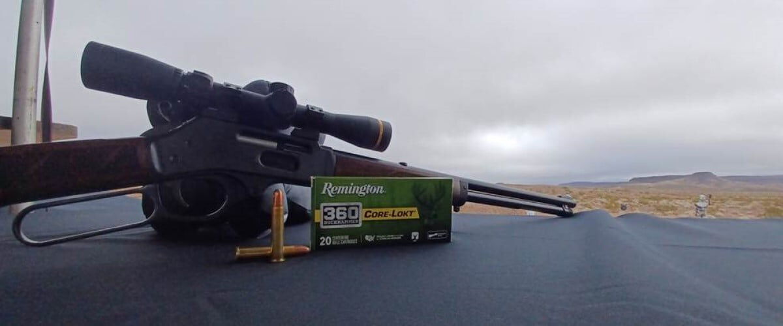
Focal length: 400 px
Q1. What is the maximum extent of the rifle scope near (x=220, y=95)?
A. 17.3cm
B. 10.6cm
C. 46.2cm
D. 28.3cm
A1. D. 28.3cm

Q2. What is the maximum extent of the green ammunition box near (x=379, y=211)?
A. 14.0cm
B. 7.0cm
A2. A. 14.0cm

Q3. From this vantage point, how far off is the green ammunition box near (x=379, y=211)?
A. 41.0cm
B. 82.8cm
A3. A. 41.0cm

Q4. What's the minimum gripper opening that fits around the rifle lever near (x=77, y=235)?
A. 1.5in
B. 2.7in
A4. A. 1.5in

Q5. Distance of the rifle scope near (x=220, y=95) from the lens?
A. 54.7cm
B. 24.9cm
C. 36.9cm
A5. C. 36.9cm

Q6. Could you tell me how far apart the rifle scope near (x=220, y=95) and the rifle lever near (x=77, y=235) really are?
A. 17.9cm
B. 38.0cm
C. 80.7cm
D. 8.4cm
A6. A. 17.9cm

